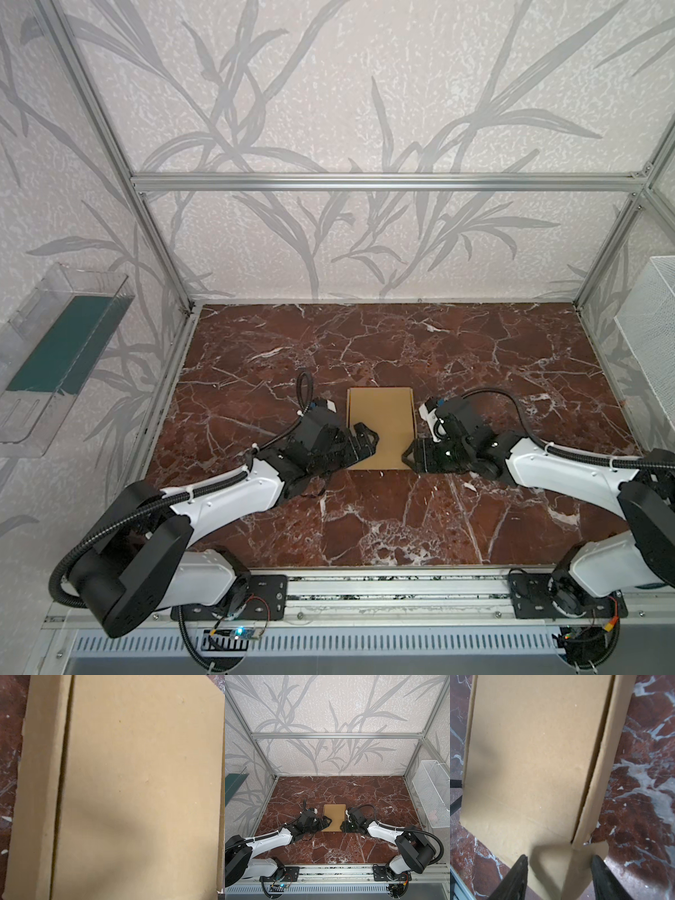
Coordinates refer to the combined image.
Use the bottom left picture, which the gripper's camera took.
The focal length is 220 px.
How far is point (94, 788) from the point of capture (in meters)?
0.105

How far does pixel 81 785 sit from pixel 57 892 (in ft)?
0.143

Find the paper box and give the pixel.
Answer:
(139, 779)

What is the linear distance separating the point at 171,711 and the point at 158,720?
0.051 ft

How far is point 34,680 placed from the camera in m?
0.129

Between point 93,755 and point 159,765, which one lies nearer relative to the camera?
point 93,755

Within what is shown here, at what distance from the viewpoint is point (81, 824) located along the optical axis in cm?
9.9

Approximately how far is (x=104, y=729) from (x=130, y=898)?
0.083 meters

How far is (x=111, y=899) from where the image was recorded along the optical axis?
0.107 metres

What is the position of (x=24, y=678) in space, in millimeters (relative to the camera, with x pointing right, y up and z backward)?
(-52, 59, -137)

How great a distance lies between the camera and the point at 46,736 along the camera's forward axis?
0.335 ft

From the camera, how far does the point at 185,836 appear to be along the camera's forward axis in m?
0.151

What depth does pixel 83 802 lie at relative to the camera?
10.0 cm

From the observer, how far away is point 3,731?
127 mm

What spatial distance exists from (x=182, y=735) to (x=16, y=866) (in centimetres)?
12.6

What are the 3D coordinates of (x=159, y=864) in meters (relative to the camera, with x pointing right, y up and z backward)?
(0.029, -0.044, -0.132)

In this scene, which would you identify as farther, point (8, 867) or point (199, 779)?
point (199, 779)

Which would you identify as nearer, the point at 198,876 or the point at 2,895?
the point at 2,895
